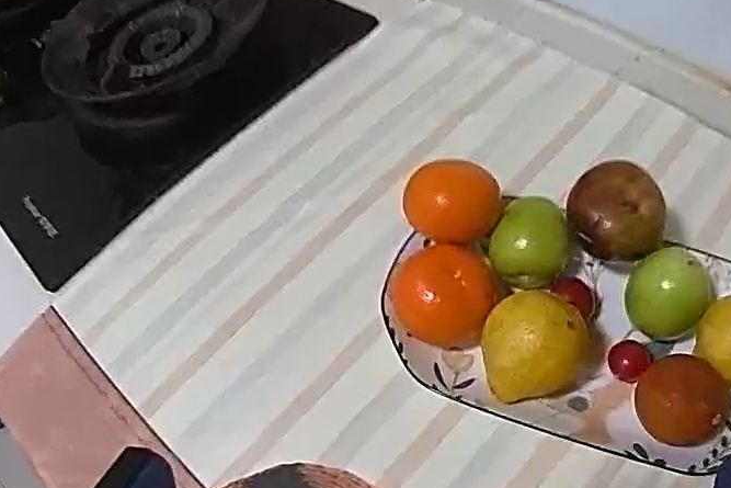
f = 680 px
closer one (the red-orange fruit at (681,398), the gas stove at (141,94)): red-orange fruit
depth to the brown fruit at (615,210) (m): 0.393
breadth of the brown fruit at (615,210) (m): 0.059
